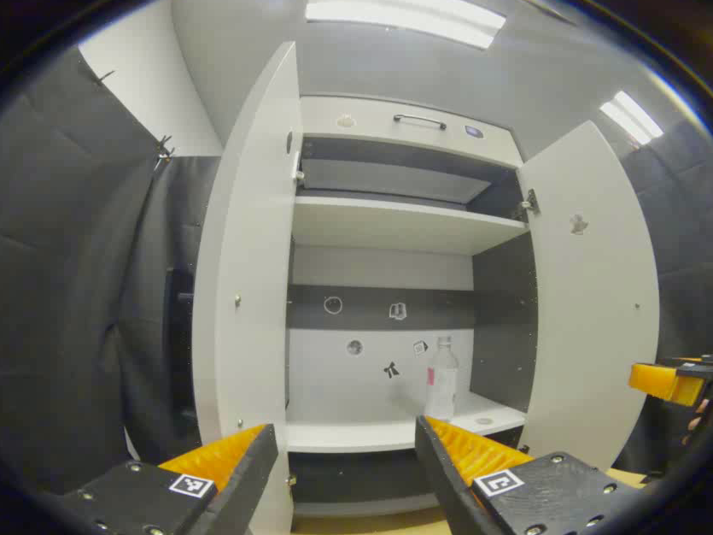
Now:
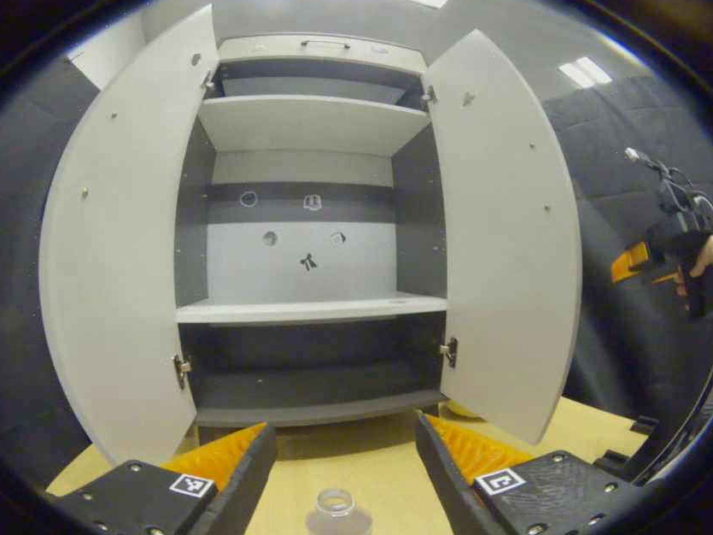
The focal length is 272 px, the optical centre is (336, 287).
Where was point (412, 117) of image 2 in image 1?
[511, 228]
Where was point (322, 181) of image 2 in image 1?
[406, 286]
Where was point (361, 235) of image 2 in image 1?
[442, 343]
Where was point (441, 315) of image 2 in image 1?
[519, 429]
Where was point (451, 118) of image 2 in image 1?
[555, 236]
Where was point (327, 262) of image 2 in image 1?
[409, 372]
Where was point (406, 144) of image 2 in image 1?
[494, 246]
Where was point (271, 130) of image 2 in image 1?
[361, 233]
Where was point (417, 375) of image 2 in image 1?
hidden
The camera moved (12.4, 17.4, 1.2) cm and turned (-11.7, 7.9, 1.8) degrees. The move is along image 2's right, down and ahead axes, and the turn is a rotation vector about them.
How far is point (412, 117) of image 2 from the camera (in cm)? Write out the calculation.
Match in image 1: (511, 228)
Lens distortion: too large to triangulate
Depth by eye ≈ 47.9 cm
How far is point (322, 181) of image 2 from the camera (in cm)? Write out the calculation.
Match in image 1: (406, 286)
Lens distortion: too large to triangulate
Depth by eye ≈ 68.4 cm
